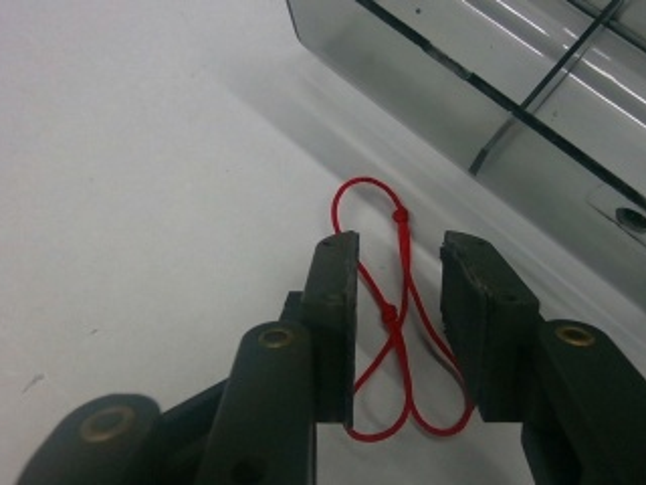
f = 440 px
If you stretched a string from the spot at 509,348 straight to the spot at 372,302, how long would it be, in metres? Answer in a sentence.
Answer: They're about 0.050 metres apart.
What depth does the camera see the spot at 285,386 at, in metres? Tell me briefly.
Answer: Somewhere near 0.058 metres.
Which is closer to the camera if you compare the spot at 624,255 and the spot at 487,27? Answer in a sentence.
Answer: The spot at 624,255 is closest.
